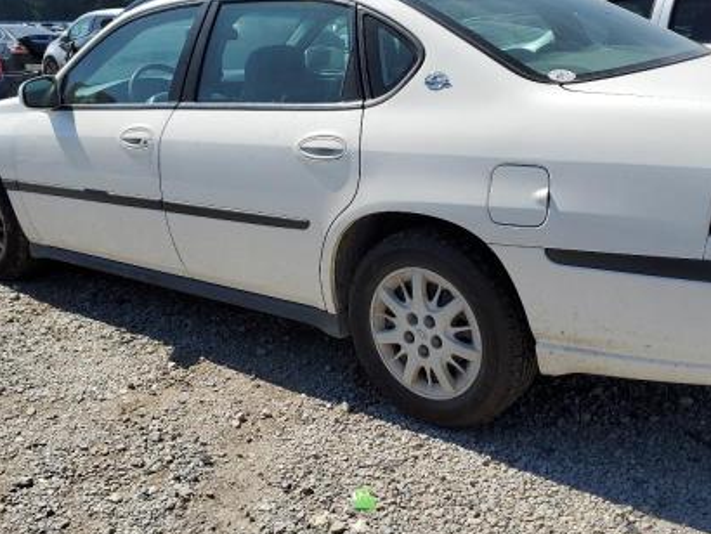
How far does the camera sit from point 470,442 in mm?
3096

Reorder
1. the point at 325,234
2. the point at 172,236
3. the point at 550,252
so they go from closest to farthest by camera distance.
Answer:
1. the point at 550,252
2. the point at 325,234
3. the point at 172,236

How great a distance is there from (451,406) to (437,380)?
10cm

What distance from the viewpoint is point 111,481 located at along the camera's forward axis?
9.92 feet

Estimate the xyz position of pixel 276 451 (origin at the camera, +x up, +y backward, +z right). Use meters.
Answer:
(-0.64, -3.14, -0.28)

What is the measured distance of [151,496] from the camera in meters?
2.92

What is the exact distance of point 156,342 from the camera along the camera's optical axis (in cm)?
413

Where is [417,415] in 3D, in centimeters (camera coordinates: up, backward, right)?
(-53, -322, 22)

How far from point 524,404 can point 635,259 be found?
99 centimetres

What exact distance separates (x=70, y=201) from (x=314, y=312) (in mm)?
1529

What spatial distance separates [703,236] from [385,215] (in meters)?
1.10

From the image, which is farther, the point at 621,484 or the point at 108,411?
the point at 108,411

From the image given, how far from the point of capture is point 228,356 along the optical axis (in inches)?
155

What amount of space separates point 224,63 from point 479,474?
1940 millimetres

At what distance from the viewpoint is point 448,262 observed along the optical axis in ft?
9.45

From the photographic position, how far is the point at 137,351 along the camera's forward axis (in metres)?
4.06

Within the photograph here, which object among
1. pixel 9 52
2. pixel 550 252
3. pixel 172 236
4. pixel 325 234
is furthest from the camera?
pixel 9 52

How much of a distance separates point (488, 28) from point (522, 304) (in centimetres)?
100

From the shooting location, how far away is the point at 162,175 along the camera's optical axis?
3712 millimetres

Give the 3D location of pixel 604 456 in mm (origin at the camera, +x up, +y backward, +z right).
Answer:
(-635, -2972, 835)

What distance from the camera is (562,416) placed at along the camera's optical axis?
3.22m

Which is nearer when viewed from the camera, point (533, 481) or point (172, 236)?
point (533, 481)

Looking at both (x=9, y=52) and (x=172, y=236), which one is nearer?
(x=172, y=236)
